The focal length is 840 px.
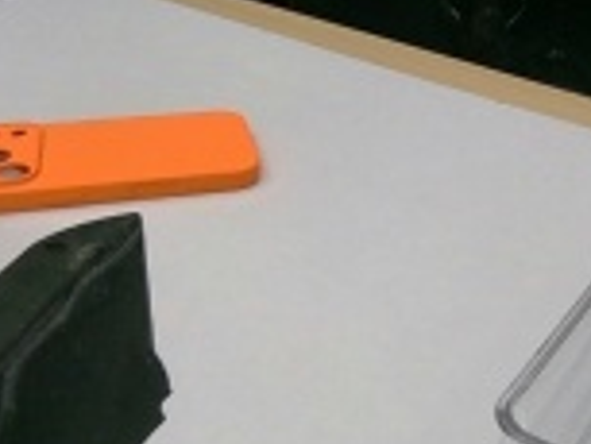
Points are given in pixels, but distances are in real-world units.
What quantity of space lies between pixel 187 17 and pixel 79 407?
599 mm

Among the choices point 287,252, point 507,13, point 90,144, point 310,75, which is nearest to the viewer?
point 287,252

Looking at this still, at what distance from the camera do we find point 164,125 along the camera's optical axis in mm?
464

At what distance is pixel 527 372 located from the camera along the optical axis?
0.196 meters

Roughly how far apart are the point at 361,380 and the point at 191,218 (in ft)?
0.446

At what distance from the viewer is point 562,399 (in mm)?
225

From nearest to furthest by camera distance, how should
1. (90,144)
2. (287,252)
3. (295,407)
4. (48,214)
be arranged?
(295,407), (287,252), (48,214), (90,144)

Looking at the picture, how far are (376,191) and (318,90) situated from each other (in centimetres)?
13.2

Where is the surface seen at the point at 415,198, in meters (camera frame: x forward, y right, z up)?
(0.417, 0.061, 0.012)

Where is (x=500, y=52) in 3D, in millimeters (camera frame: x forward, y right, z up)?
(2100, 526, 436)

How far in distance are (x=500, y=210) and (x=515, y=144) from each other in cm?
7.9

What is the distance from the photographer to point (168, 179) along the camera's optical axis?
0.416 m

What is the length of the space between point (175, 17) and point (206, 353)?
0.395 meters

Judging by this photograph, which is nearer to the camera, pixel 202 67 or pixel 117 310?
pixel 117 310

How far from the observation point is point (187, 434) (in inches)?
11.25

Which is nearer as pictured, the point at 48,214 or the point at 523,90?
the point at 48,214

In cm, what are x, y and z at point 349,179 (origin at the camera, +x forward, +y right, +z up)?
(43.6, 2.9, 2.2)

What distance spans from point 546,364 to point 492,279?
0.524 feet

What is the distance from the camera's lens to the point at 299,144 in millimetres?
471

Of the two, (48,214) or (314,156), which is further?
(314,156)

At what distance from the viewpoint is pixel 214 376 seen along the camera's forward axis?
1.017ft

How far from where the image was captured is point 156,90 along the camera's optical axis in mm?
533

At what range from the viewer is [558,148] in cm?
46.4
